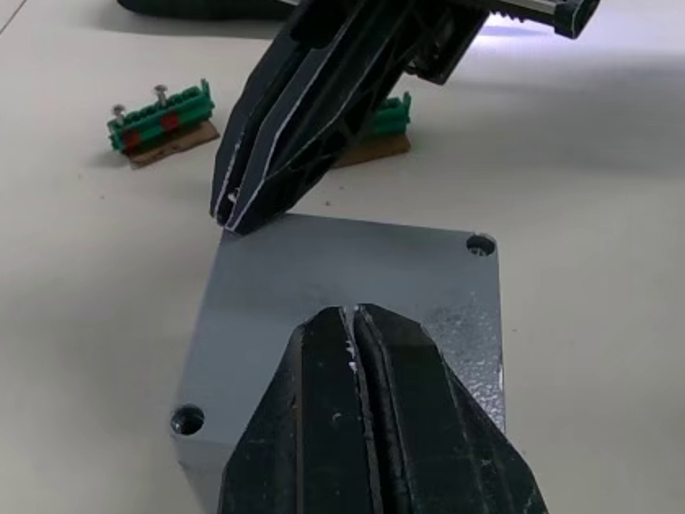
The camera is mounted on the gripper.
Q: What is the distance between the point at (369, 0) and the lid at (328, 265), measured point to point?
A: Roughly 7.0 centimetres.
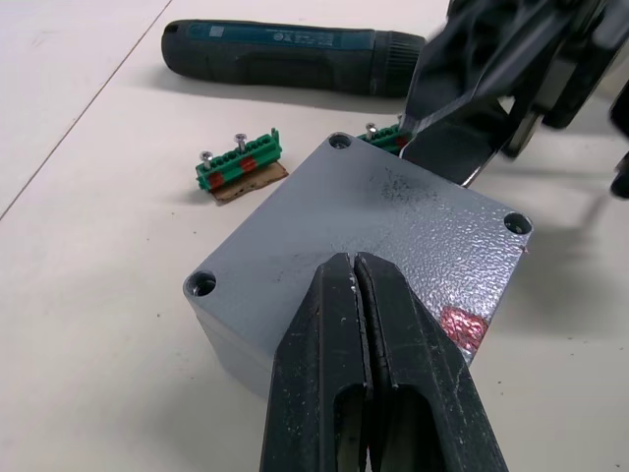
Q: What is the distance between the flat grey lid at (393, 236) and the point at (254, 339), measured point to point?
A: Roughly 4.9 centimetres.
